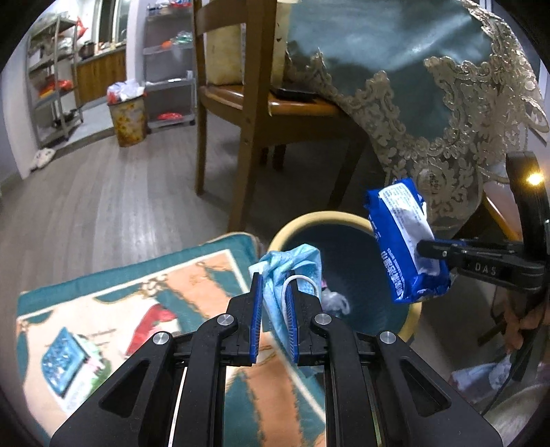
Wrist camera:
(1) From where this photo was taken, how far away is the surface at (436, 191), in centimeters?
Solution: 27.4 centimeters
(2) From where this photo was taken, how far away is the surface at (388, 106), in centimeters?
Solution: 28.1 centimeters
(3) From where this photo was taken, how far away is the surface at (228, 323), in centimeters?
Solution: 7.5 centimeters
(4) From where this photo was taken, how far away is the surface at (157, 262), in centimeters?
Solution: 28.6 centimeters
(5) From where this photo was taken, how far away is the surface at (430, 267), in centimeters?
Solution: 17.8 centimeters
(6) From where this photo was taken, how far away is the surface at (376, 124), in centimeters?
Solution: 32.7 centimeters
